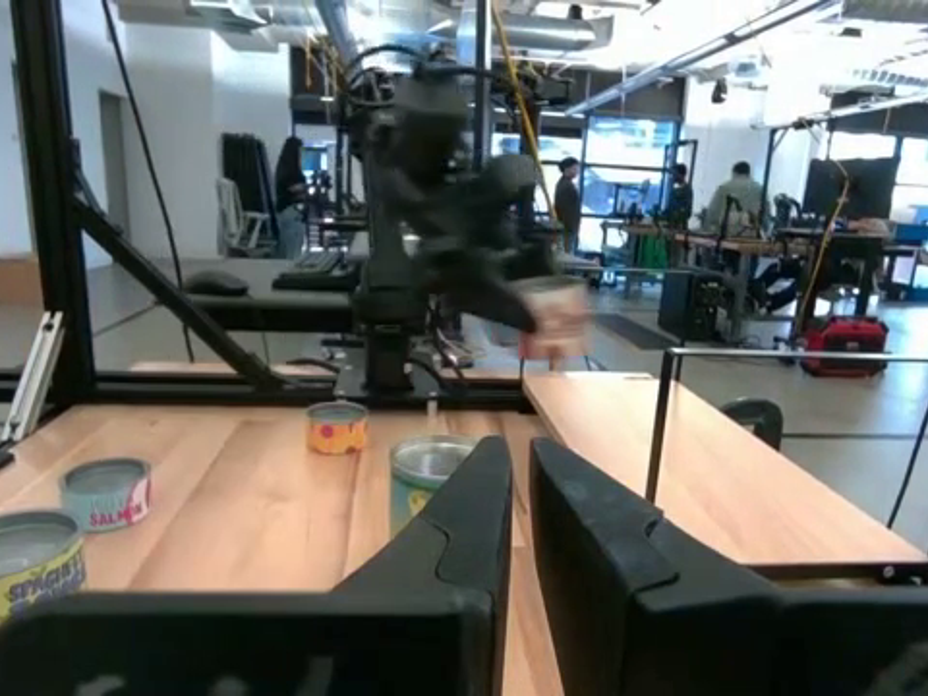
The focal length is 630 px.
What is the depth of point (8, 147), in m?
4.534
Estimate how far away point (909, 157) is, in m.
4.762
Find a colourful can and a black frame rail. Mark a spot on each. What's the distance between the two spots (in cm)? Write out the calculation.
Colourful can: pixel (341, 416), depth ≈ 64.5 cm
Black frame rail: pixel (894, 573), depth ≈ 39.9 cm
Gap in the image plane ≈ 41.3 cm
Depth gap = 64.5 − 39.9 = 24.6 cm
Straight-line distance = √(gap in the image plane² + depth gap²) = √(41.3² + 24.6²) = 48.1 cm
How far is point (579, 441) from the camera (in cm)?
56.7
